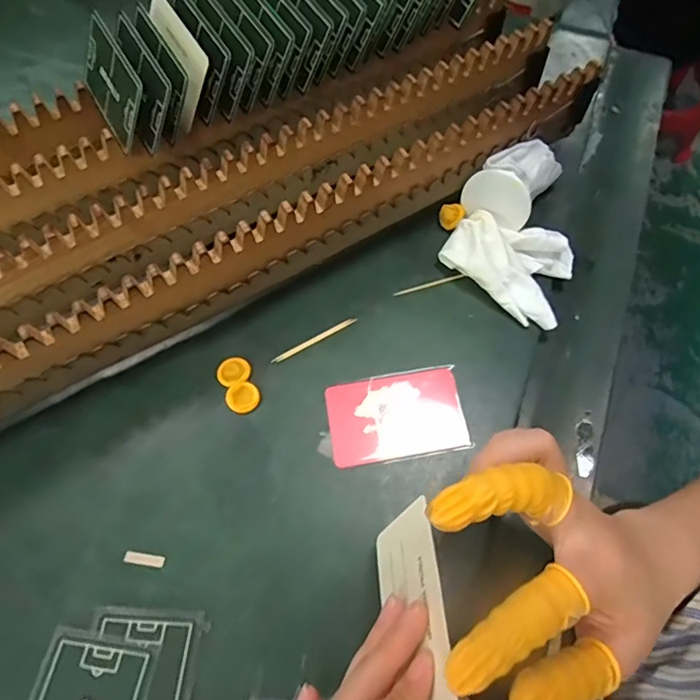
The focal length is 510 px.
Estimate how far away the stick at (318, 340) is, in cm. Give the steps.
Endpoints: (272, 363), (356, 318)
True size ≈ 6.6 cm
Apparent size = √((356 − 272)² + (363 − 318)²) = 95 px
Depth = focal length × true size / apparent size = 510 × 6.6 / 95 = 35.4 cm
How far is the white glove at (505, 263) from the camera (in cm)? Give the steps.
Endpoints: (445, 242), (570, 279)
True size ≈ 9.6 cm
Apparent size = √((570 − 445)² + (279 − 242)²) = 130 px
Depth = focal length × true size / apparent size = 510 × 9.6 / 130 = 37.7 cm
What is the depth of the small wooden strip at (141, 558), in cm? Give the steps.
Endpoints: (123, 556), (164, 563)
True size ≈ 2.4 cm
Apparent size = √((164 − 123)² + (563 − 556)²) = 42 px
Depth = focal length × true size / apparent size = 510 × 2.4 / 42 = 29.1 cm
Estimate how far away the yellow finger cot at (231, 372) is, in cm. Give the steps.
Endpoints: (216, 372), (251, 372)
True size ≈ 2.4 cm
Apparent size = 251 − 216 = 35 px
Depth = focal length × true size / apparent size = 510 × 2.4 / 35 = 35.0 cm
